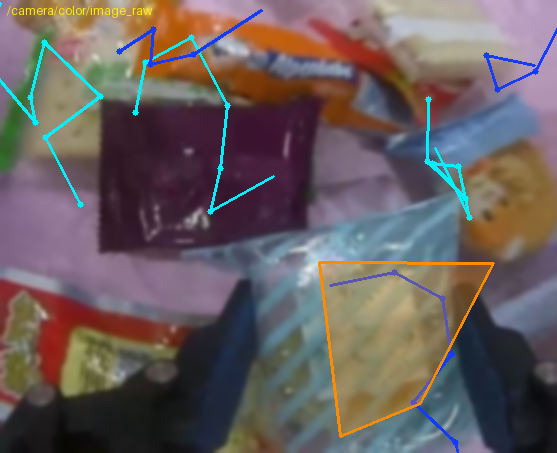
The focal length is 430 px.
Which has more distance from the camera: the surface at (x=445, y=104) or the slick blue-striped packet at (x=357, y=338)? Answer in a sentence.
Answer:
Depth comparison of the slick blue-striped packet at (x=357, y=338) and the surface at (x=445, y=104): the farther is the surface at (x=445, y=104).
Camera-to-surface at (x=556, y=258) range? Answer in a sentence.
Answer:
The surface at (x=556, y=258) lies at roughly 6.0 inches from the camera.
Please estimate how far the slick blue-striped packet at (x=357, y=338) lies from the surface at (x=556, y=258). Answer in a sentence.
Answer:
From the slick blue-striped packet at (x=357, y=338) to the surface at (x=556, y=258) it is 4.2 inches.
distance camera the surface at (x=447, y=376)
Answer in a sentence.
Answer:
The surface at (x=447, y=376) has a depth from the camera of 4.2 inches.
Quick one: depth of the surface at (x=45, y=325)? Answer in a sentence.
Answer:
The range from the camera to the surface at (x=45, y=325) is 5.3 inches.
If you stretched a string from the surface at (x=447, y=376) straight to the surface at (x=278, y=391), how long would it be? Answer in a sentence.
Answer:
Taking depth into account, the surface at (x=447, y=376) and the surface at (x=278, y=391) are 1.8 inches apart.
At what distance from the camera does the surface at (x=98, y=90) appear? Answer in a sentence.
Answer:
The distance between the lens and the surface at (x=98, y=90) is 5.9 inches.
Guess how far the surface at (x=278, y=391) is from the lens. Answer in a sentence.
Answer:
The surface at (x=278, y=391) is at a depth of 4.5 inches.
